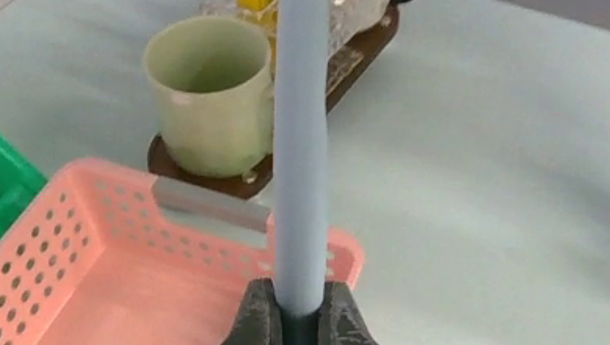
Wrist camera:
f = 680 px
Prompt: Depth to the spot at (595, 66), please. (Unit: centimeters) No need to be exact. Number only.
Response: 63

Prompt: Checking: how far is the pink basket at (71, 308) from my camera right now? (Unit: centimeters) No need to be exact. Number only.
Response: 47

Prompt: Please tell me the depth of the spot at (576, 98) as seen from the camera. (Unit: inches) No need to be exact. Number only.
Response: 24

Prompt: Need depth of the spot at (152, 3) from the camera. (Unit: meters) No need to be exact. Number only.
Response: 0.71

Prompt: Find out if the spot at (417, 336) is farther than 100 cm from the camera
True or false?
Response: false

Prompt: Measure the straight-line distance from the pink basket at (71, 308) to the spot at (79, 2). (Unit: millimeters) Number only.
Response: 377

